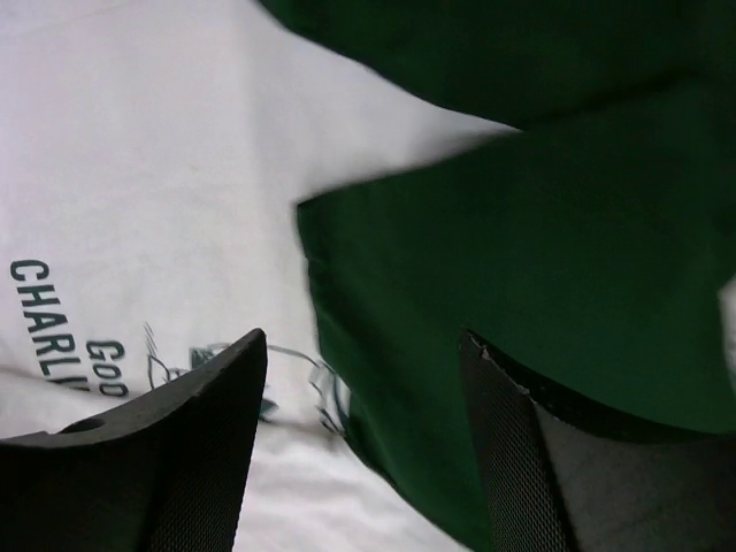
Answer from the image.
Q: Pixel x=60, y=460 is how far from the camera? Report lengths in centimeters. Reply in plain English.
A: Around 5.0 cm.
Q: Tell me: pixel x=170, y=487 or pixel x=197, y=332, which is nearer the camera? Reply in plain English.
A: Pixel x=170, y=487 is in front.
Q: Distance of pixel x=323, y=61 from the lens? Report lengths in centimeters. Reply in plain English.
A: Its depth is about 20.8 cm.
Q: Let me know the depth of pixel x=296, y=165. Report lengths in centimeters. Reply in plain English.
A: Pixel x=296, y=165 sits about 22.5 cm away.
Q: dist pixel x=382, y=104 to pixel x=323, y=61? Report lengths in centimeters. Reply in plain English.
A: Approximately 3.4 cm.
